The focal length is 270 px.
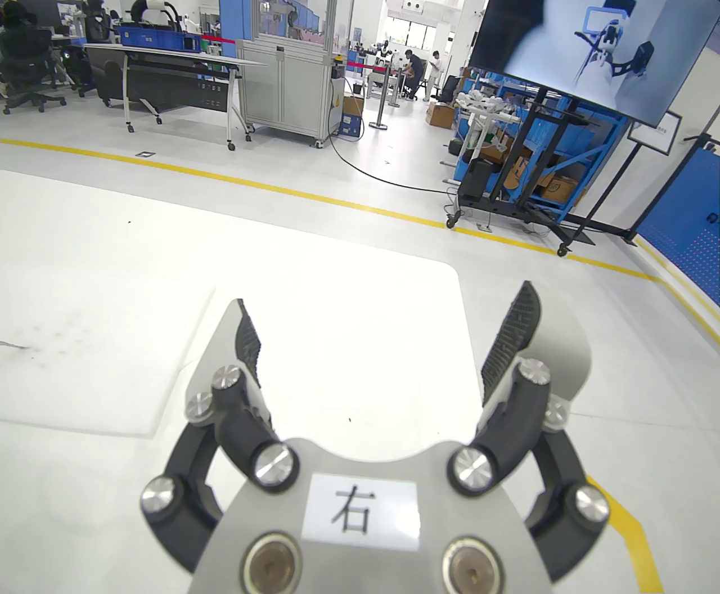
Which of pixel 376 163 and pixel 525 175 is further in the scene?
pixel 376 163

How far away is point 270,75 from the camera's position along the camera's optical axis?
268.5cm

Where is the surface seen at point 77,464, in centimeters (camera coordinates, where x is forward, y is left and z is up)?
(20.4, 24.1, -15.4)

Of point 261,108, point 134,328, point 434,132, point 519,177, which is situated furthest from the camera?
point 434,132

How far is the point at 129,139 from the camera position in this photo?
94.82 inches

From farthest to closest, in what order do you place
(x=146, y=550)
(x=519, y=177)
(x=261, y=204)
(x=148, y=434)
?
(x=519, y=177) > (x=261, y=204) > (x=148, y=434) > (x=146, y=550)

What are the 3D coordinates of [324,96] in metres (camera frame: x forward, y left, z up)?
(2.798, 0.372, 1.972)

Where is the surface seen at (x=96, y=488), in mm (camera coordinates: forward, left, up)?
(196, 215, -168)

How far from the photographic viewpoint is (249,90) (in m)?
2.792

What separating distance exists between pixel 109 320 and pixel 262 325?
17.8cm

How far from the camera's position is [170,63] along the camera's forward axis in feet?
7.763

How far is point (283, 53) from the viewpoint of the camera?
8.392 ft

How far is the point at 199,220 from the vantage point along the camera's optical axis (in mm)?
474

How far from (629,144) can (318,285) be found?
9.765ft

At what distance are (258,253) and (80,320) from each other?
234 millimetres

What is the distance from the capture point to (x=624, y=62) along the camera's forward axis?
1.412m

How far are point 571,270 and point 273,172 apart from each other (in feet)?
8.213

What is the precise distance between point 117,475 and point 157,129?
3.569 metres

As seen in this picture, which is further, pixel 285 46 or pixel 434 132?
pixel 434 132

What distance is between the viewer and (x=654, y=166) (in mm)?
2109

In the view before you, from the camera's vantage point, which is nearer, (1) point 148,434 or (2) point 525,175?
(1) point 148,434

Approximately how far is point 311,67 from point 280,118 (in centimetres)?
61.4

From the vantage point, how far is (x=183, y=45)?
7.193 feet
